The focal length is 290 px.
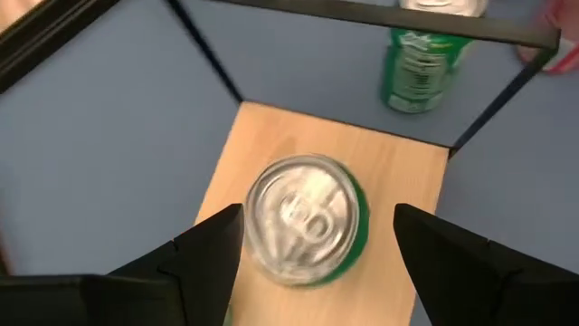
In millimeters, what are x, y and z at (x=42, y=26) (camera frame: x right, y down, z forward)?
(-388, -216, 451)

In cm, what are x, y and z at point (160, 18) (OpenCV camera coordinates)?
(-20.0, -22.4, 44.1)

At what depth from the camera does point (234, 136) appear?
0.297 metres

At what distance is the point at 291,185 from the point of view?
0.136m

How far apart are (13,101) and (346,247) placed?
578 millimetres

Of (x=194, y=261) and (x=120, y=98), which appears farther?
(x=120, y=98)

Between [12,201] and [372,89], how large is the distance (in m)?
0.488

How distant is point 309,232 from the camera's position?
0.128 metres

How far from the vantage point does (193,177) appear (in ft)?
1.126

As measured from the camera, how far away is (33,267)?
35.1cm

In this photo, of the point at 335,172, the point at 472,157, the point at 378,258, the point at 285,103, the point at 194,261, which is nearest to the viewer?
the point at 194,261

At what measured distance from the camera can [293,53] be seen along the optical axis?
369mm

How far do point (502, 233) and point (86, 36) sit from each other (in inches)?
24.28

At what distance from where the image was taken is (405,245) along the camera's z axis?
97mm

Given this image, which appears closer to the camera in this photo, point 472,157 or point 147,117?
point 472,157

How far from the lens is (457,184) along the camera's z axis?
27.7 cm

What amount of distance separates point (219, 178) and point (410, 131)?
20.0cm

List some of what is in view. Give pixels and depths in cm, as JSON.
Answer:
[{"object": "green can", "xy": [304, 220], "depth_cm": 13.0}]
